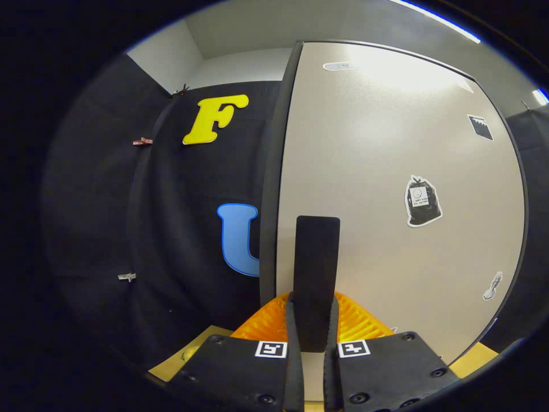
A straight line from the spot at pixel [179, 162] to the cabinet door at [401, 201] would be 72.8cm long.
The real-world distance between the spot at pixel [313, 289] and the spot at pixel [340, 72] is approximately 26.5cm.
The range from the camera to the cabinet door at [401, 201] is 12.8cm.
